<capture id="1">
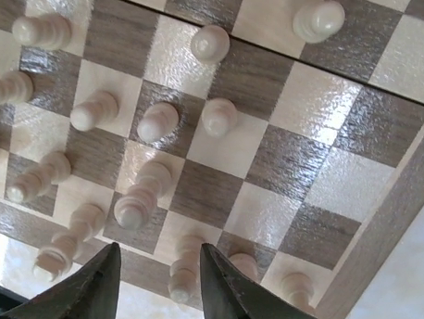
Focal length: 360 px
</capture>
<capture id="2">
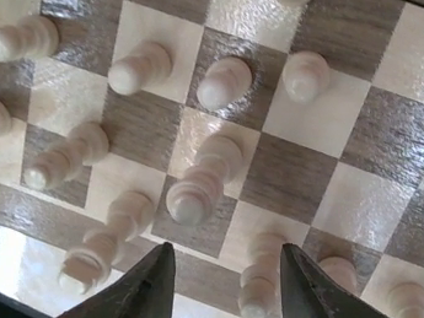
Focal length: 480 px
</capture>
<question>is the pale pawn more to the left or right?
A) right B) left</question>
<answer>B</answer>
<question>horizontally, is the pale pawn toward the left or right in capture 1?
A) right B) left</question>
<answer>B</answer>
